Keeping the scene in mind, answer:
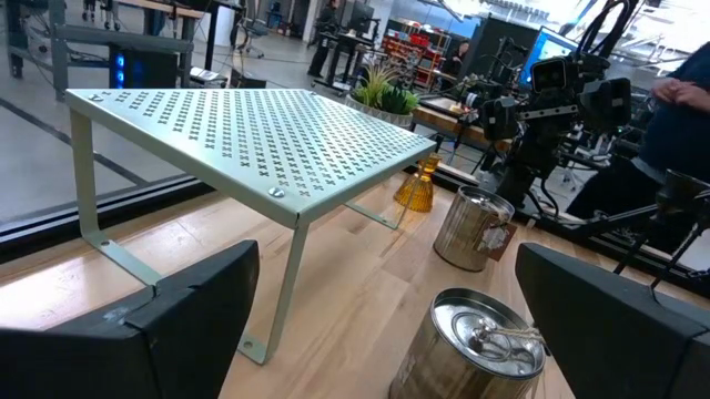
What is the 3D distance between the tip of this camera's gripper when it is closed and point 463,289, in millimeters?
171

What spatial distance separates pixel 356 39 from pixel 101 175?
219.6cm

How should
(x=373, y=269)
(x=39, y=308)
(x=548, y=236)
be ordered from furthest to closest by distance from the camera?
(x=548, y=236) → (x=373, y=269) → (x=39, y=308)

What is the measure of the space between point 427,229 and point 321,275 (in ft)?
0.755

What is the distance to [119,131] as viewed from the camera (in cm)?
24.7

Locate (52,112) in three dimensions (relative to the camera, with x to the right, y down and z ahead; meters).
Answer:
(-2.188, -0.651, 2.550)

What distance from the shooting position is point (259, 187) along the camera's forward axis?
0.692 feet

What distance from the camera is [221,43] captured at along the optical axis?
3.293 metres

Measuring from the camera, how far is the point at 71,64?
2.668m

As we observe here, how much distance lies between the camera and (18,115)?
236.0cm

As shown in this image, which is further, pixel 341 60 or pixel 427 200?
pixel 341 60

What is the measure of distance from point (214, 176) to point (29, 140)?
2701 millimetres

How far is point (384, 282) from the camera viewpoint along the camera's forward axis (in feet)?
1.307

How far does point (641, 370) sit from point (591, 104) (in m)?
0.506

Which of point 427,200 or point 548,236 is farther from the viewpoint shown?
point 548,236

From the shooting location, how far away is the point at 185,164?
0.742 ft

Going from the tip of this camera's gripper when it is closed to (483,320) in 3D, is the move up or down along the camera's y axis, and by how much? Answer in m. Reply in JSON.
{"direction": "down", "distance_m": 0.062}

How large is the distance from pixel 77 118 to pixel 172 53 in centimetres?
239.0

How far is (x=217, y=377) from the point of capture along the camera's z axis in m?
0.084

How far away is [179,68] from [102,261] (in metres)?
2.440

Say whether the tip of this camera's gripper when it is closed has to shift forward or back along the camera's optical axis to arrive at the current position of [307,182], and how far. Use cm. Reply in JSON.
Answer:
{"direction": "forward", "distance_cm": 13.0}

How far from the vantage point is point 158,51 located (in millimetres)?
2205

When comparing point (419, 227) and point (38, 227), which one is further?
point (419, 227)

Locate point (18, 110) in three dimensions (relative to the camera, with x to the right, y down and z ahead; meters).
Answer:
(-2.314, -0.634, 2.428)

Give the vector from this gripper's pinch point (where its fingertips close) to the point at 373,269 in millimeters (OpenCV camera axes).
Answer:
(8, 58, 306)

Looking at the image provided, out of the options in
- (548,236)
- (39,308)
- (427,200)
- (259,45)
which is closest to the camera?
(39,308)

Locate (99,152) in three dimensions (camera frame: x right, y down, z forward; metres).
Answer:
(-1.627, -0.320, 2.241)
